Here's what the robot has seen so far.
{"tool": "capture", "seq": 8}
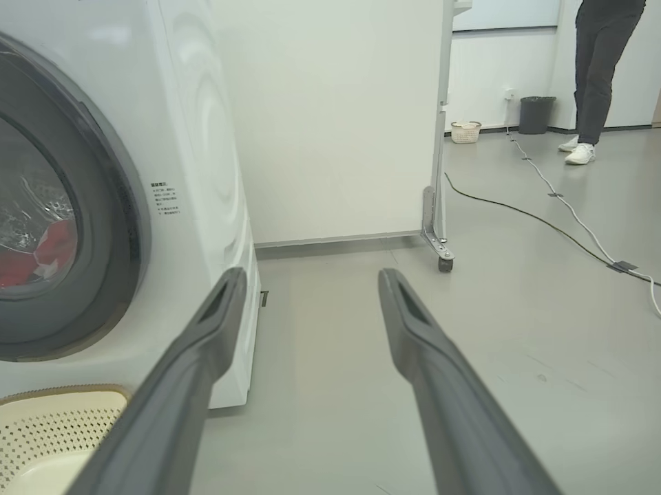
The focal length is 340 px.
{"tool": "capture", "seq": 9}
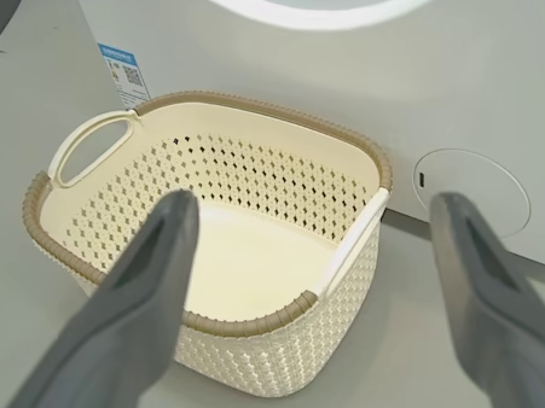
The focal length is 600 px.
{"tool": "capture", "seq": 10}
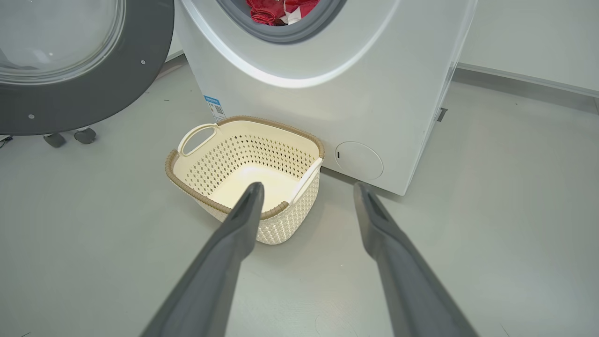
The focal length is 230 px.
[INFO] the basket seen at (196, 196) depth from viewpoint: 0.379 metres
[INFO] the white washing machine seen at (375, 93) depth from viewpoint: 0.367 metres
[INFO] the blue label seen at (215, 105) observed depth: 0.659 metres
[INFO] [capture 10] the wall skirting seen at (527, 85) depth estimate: 0.751 metres
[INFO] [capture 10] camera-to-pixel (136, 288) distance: 0.419 metres
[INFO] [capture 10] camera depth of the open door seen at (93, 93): 0.402 metres
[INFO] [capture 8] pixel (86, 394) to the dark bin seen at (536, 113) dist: 3.196 metres
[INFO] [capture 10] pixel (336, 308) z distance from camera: 0.370 metres
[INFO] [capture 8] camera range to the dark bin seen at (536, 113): 2.702 metres
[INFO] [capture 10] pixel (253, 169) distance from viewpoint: 0.618 metres
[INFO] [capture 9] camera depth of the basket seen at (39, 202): 0.503 metres
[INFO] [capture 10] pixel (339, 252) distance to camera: 0.437 metres
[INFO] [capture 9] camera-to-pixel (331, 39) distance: 0.498 metres
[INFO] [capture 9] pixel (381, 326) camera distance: 0.542 metres
